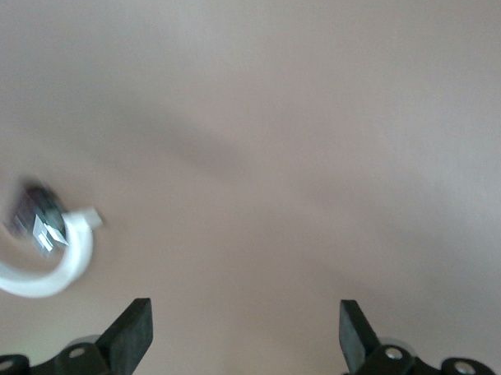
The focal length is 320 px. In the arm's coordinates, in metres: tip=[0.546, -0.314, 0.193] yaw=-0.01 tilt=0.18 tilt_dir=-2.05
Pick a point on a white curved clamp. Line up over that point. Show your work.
White curved clamp: pixel (26, 284)
Going straight down, the gripper lands at: (271, 207)
Gap right in the image ≈ -0.317 m
Gap up in the image ≈ -0.102 m
Image right, in the arm's axes = (cos(yaw), sin(yaw)) = (cos(-0.01), sin(-0.01)) = (1.000, -0.010)
Image up, in the arm's axes = (-sin(yaw), cos(yaw)) = (0.010, 1.000)
Move = gap right × image right + gap up × image up = -0.317 × (1.000, -0.010) + (-0.102) × (0.010, 1.000) = (-0.318, -0.099) m
Target = tip + move = (0.546, -0.314) + (-0.318, -0.099) = (0.228, -0.413) m
Distance to move = √((-0.318)² + (-0.099)²) = 0.333 m
Lined up to begin with (within 0.02 m)? 0.333 ≥ 0.02, so no
